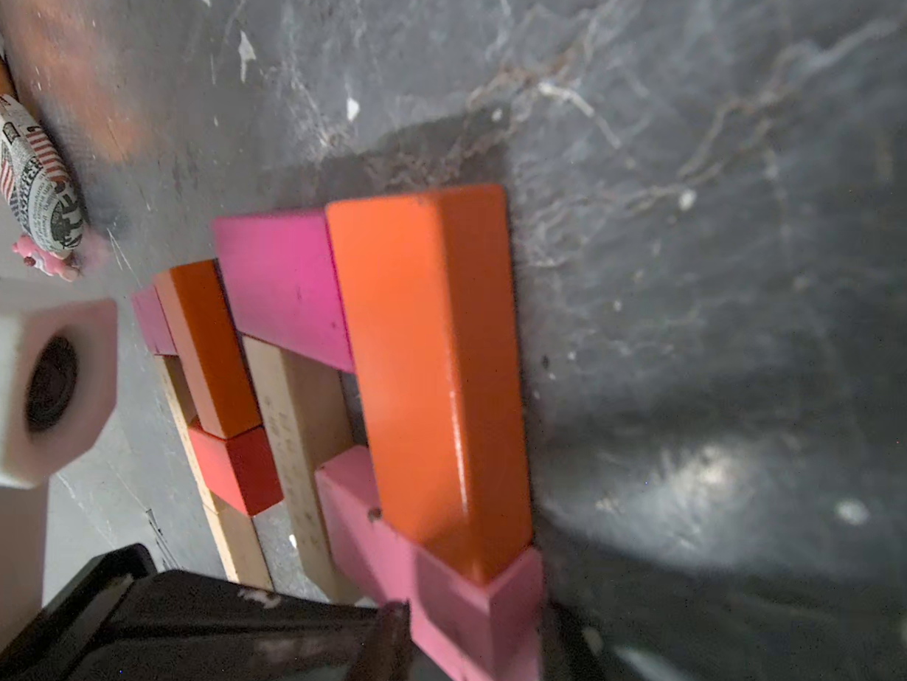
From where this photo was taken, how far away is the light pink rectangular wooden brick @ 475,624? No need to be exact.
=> About 4 in
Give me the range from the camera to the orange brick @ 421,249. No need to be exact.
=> About 3 in
